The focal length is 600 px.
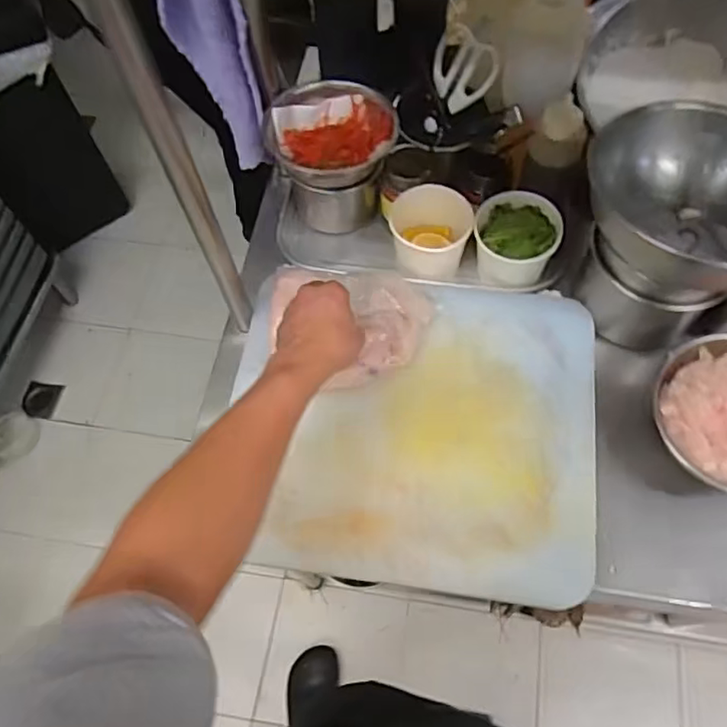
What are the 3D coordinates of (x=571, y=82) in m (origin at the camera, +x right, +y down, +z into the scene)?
(0.224, -0.302, 0.651)

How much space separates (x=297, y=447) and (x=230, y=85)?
424 mm

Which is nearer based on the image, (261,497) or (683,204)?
(261,497)

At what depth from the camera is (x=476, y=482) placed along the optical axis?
60.5 centimetres

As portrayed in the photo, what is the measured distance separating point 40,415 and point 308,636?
93.5 cm

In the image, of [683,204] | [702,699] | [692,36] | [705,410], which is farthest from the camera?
[702,699]

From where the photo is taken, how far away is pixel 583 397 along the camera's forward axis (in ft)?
2.08

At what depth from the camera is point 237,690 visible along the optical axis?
1258mm

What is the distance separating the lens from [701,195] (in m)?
0.61

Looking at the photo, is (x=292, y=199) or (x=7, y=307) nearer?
(x=292, y=199)

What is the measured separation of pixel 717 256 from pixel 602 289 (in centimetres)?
12.3

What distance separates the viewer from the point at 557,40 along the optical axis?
0.62m

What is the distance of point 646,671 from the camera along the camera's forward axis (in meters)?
1.20

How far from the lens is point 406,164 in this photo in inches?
30.43

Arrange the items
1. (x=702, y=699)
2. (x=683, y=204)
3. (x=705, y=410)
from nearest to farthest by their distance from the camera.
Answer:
1. (x=705, y=410)
2. (x=683, y=204)
3. (x=702, y=699)

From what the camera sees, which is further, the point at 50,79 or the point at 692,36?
the point at 50,79

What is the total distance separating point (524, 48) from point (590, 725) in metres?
1.27

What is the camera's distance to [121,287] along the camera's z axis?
1.68 metres

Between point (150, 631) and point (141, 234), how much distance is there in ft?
5.22

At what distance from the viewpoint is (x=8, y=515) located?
4.955ft

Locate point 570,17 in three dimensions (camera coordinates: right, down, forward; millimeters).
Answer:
(206, -343, 605)

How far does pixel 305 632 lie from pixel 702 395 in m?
1.04

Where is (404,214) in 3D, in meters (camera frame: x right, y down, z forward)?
(0.052, -0.186, 0.758)
